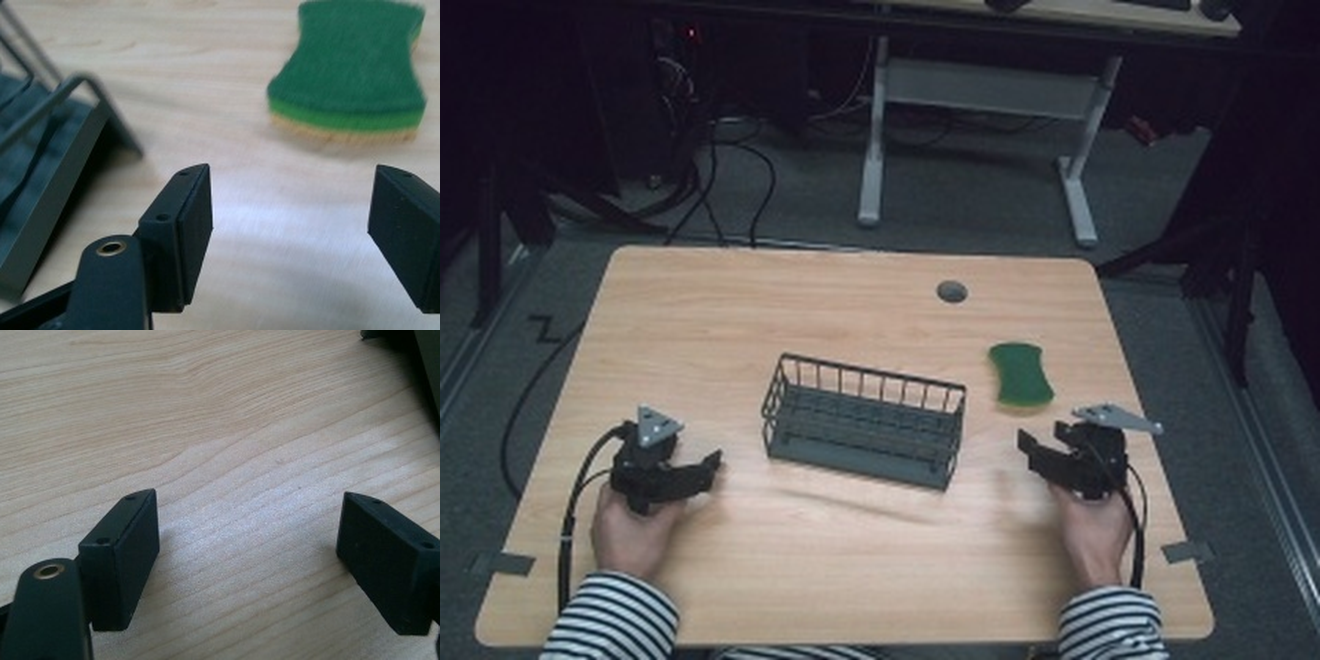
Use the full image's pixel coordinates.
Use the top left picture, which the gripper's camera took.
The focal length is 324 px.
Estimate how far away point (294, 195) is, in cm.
15.8
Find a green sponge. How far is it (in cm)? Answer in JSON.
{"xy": [348, 70], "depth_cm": 16.3}
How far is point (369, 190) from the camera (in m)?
0.155
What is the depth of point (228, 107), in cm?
19.8
